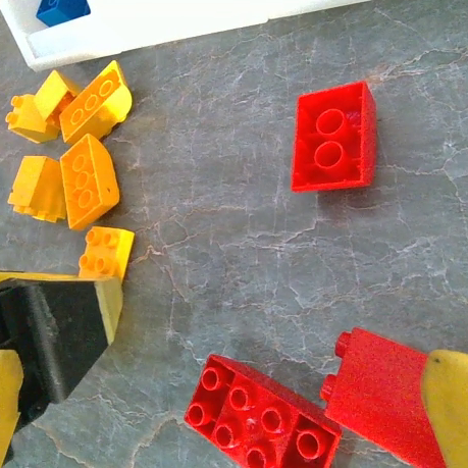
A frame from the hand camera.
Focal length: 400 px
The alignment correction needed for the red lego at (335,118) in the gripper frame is 5.1 cm to the right and 3.5 cm up.
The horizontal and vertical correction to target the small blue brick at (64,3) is 12.8 cm to the left and 9.0 cm up.
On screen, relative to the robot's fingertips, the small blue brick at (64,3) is higher.
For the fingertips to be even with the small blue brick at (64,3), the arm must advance 29.9 cm.
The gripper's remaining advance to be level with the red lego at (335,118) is 11.2 cm.
